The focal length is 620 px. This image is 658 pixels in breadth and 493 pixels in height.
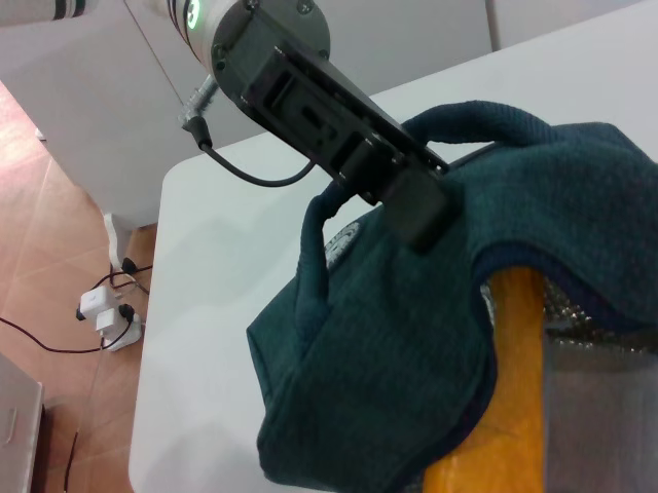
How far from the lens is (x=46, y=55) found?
4.735ft

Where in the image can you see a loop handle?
[320,236]

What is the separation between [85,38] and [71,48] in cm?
4.8

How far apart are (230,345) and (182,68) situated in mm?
1113

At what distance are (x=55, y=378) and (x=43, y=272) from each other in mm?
495

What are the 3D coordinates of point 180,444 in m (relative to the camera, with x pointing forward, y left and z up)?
(0.460, 0.114, -0.144)

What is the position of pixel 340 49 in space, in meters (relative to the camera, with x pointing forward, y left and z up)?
(1.292, -0.010, 0.411)

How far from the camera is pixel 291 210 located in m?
0.613

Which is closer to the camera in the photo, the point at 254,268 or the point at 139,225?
the point at 254,268

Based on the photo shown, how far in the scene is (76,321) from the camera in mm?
1943

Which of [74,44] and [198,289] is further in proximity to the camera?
[74,44]

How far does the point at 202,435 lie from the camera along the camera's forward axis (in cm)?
46.1

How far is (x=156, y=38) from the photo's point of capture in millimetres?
1409

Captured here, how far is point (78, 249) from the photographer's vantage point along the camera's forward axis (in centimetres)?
218.9

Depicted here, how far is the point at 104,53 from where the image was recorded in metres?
1.440

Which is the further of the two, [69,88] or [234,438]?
[69,88]

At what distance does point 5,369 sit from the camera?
64.78 inches

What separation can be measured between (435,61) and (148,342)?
0.973 meters
